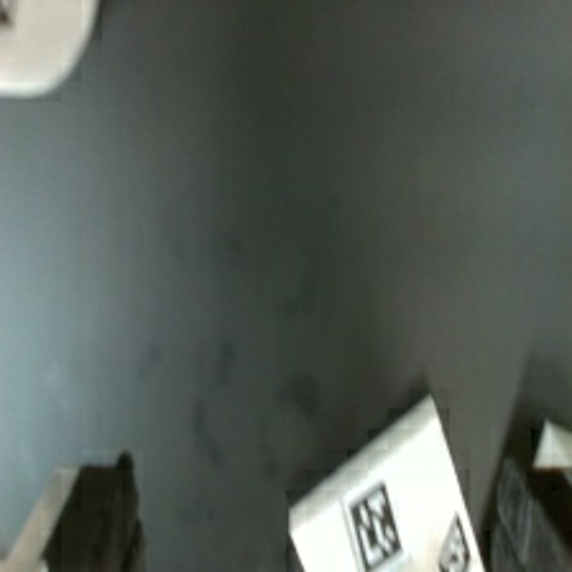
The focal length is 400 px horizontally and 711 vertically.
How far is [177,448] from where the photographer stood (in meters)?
0.22

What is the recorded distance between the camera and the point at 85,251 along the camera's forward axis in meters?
0.20

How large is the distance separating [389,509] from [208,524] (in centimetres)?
10.1

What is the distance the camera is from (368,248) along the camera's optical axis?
194mm

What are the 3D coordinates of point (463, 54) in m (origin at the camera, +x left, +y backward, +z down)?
(-0.075, -0.174, -0.055)

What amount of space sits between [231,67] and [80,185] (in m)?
0.08

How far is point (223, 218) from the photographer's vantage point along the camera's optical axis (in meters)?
0.19

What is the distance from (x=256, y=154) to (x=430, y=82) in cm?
7.9

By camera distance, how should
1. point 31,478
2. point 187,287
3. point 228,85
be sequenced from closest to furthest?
point 228,85 < point 187,287 < point 31,478

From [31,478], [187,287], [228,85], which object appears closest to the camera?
[228,85]

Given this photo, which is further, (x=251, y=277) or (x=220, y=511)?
(x=220, y=511)

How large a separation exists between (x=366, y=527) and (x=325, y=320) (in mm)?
64

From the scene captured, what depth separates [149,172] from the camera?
18.8 centimetres

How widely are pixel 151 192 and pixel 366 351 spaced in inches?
4.47

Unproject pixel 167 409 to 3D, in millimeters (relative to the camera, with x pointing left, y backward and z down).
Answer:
(65, -215, 38)

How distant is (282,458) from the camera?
0.22 metres

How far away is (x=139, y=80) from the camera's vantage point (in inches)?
7.05

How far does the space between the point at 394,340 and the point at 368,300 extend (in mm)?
19

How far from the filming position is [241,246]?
0.638ft

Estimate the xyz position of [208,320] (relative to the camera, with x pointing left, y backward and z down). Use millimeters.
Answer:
(41, -203, 11)

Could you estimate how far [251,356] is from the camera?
207 mm

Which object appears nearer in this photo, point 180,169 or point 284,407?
point 180,169
